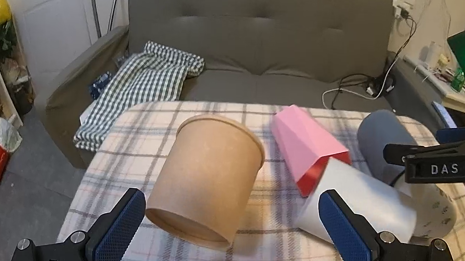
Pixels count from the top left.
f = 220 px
Q: Which side should I shove the pink box at [306, 145] from, right or left, so it slides out of the frame across the closer side edge?
A: left
Q: To tow the pink box at [306, 145] toward the nearer side edge of the picture, do you pull it right?
A: yes
